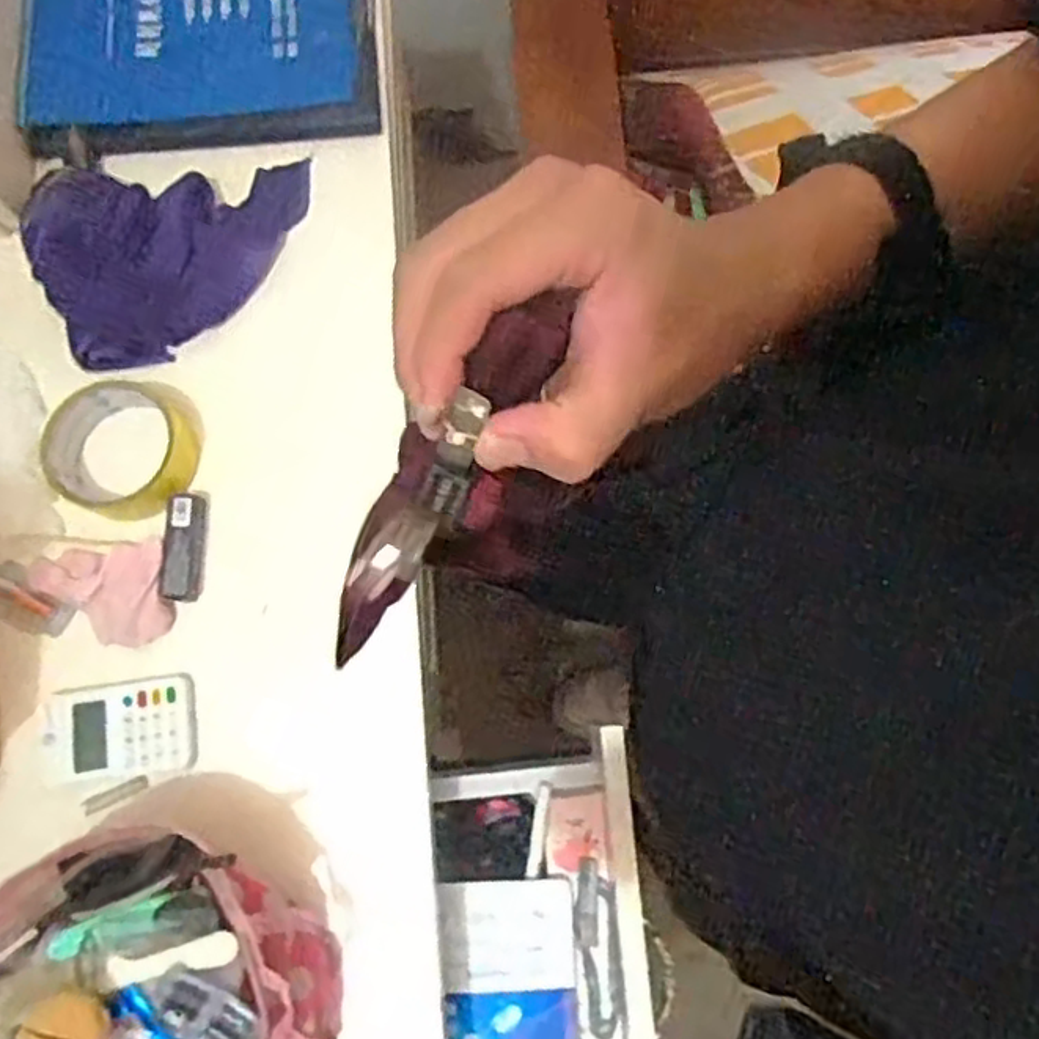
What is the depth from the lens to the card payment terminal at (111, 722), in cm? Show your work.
Edges: (42, 742), (197, 722)
Actual span parallel to the image plane ≈ 9.6 cm
Span in the image = √((197 - 42)² + (742 - 722)²) = 156 px
Focal length ≈ 900 px
Distance = focal length · actual span / span in the image = 900 · 9.6 / 156 = 55.4 cm
